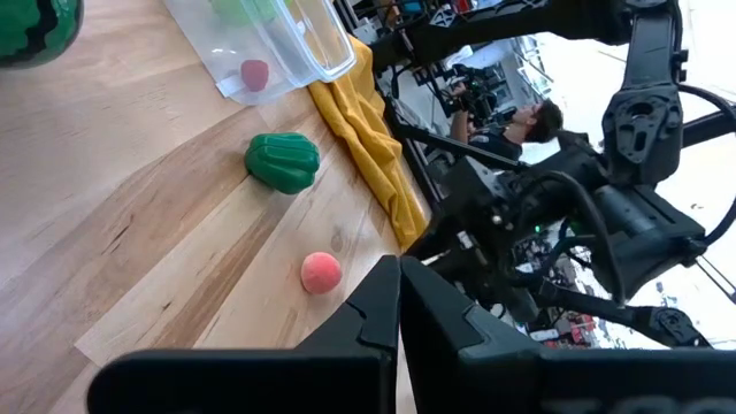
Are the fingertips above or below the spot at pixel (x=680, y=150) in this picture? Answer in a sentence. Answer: The fingertips appear below the spot at pixel (x=680, y=150) in the picture.
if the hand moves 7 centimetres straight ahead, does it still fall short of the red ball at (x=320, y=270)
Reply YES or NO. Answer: YES
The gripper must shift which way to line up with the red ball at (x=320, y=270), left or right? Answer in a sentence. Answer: With respect to the fingers, the red ball at (x=320, y=270) is located on the left.
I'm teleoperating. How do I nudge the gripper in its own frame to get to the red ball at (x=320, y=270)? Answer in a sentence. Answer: You'd move 2.0 inches to the left, 3.7 inches down and 6.7 inches forward.
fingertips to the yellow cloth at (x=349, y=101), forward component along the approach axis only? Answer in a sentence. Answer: The forward offset of the yellow cloth at (x=349, y=101) from the gripper's fingertips along the gripper's axis is 16.7 inches.
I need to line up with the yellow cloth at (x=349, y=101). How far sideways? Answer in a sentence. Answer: To be in line with the yellow cloth at (x=349, y=101), the fingertips should slide 1.6 inches to the left.
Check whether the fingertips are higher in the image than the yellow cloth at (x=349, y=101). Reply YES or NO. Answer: NO.
